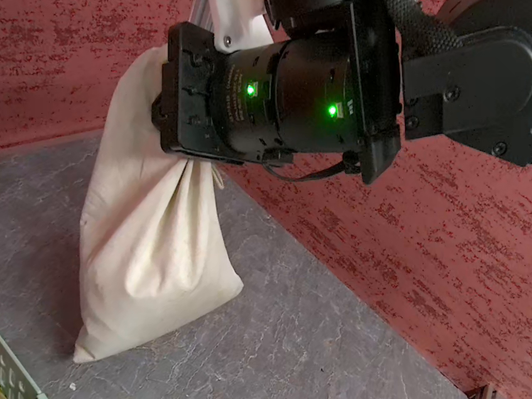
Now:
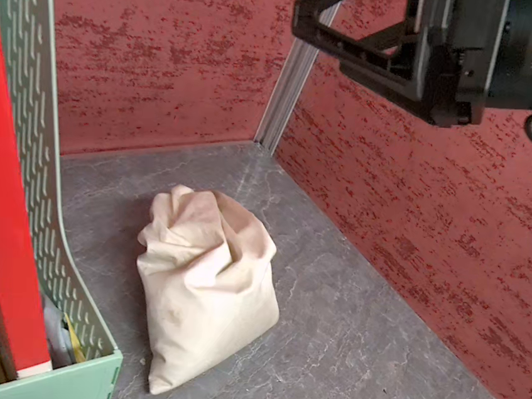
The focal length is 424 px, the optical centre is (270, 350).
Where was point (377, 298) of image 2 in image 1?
[306, 275]
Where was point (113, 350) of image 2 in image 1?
[36, 394]
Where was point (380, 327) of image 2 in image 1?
[312, 305]
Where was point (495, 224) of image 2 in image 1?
[411, 191]
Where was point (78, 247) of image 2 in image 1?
out of view
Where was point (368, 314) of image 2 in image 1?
[299, 294]
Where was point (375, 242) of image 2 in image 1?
[299, 216]
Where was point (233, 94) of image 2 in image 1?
hidden
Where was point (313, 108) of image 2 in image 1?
hidden
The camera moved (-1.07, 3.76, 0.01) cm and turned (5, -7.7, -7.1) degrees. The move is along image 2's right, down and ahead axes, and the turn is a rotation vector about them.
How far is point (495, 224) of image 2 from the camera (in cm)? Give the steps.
Match in image 1: (411, 191)
Lens distortion: small, but non-square pixels can throw off triangulation
Depth by eye ≈ 64.3 cm
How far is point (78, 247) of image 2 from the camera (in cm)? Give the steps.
Match in image 1: out of view, so can't triangulate
Depth by eye ≈ 46.5 cm
